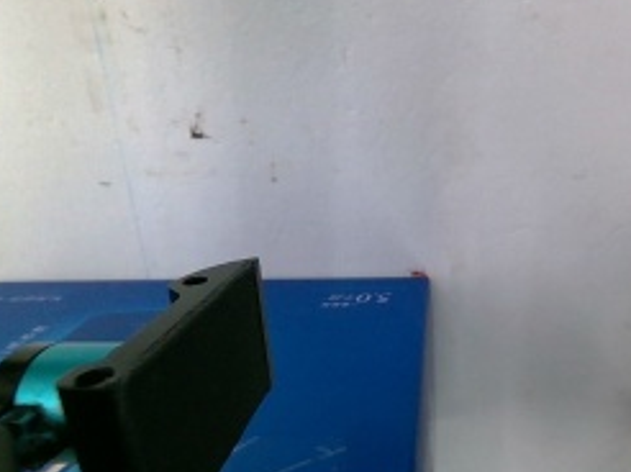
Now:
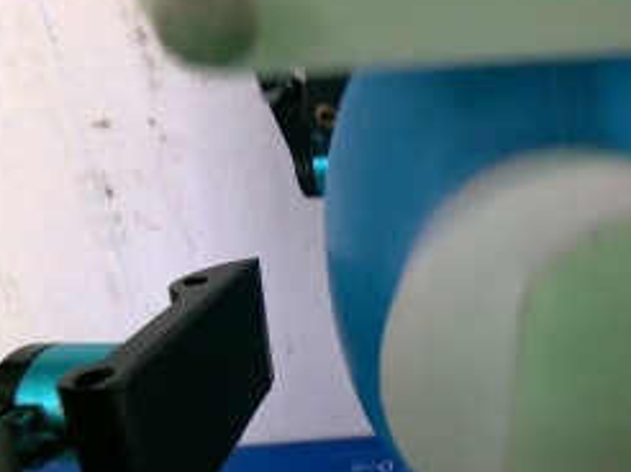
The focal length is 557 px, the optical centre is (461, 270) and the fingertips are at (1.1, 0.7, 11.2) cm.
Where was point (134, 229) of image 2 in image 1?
[120, 30]
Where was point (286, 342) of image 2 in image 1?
[270, 172]
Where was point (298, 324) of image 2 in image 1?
[284, 152]
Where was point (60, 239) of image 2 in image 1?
[40, 35]
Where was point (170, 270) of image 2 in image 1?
[156, 84]
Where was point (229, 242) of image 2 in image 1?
[219, 55]
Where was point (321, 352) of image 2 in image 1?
[308, 184]
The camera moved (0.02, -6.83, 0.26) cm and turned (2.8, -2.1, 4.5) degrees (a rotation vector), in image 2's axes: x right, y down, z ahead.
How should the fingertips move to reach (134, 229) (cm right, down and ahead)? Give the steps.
In image 1: (120, 30)
Lens distortion: small
Without the rotation = (120, 30) rotated by (-2.8, 2.1, -4.5) degrees = (137, 92)
Disparity in y = 92 − 229 = -137 px
Pixels from centre = 92 − 270 = -178 px
Depth = (focal length × move down − pixels from centre × move ahead) / disparity = (557 × (-6.83) − (-178) × 0.26) / (-137) = (-3804.31 − (-46.28)) / (-137) = -3758.03 / (-137) = 27.4 cm
Right of the camera = (x − centre x) × depth / focal length = (134 − 461) × 27.4 / 557 = -16.1 cm
Down from the camera = (y − centre y) × depth / focal length = (229 − 270) × 27.4 / 557 = -2.0 cm
Offset = (right, down, depth) − fingertips = (-16.1, -2.0, 27.4) − (1.1, 0.7, 11.2) = (-17.2, -2.7, 16.2) cm
Between the fingers? no
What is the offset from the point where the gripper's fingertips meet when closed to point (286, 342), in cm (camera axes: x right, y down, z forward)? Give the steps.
In image 1: (270, 172)
Lens distortion: small
Without the rotation = (270, 172) rotated by (-2.8, 2.1, -4.5) degrees = (288, 215)
Disparity in y = 215 − 342 = -127 px
Pixels from centre = 215 − 270 = -55 px
Depth = (focal length × move down − pixels from centre × move ahead) / disparity = (557 × (-6.83) − (-55) × 0.26) / (-127) = (-3804.31 − (-14.3)) / (-127) = -3790.01 / (-127) = 29.8 cm
Right of the camera = (x − centre x) × depth / focal length = (286 − 461) × 29.8 / 557 = -9.4 cm
Down from the camera = (y − centre y) × depth / focal length = (342 − 270) × 29.8 / 557 = 3.9 cm
Offset = (right, down, depth) − fingertips = (-9.4, 3.9, 29.8) − (1.1, 0.7, 11.2) = (-10.5, 3.2, 18.6) cm
Between the fingers? no
